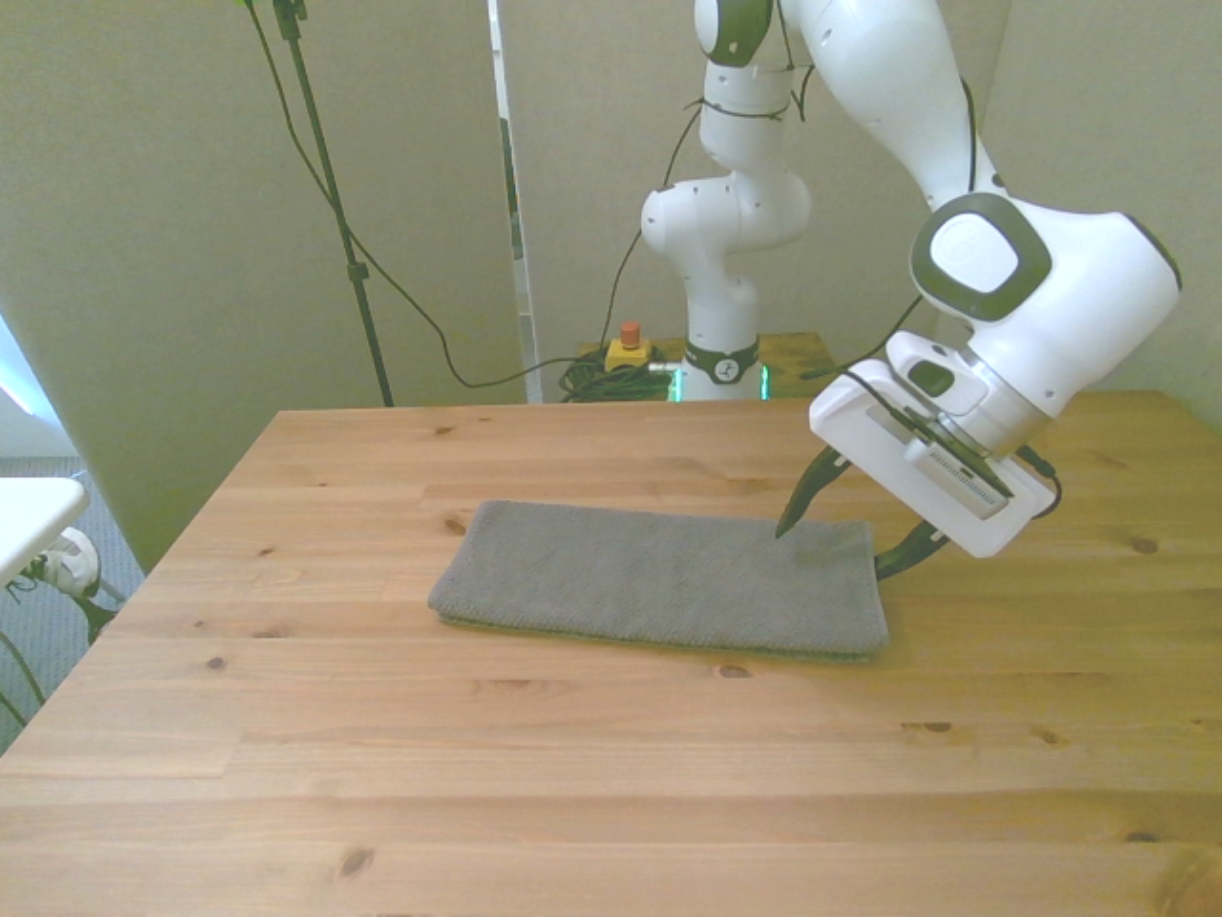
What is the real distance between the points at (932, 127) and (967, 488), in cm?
33.0
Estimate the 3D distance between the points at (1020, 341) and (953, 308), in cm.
5.6
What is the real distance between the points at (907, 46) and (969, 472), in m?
0.36
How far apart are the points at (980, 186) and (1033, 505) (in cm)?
29.3
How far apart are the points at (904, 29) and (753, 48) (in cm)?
19.0
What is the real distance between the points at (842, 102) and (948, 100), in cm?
8.9
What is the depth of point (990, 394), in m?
0.55
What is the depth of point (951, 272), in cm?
56.4
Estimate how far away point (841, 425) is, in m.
0.60
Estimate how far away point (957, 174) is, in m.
0.69
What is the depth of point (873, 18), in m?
0.63
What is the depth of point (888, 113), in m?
0.67
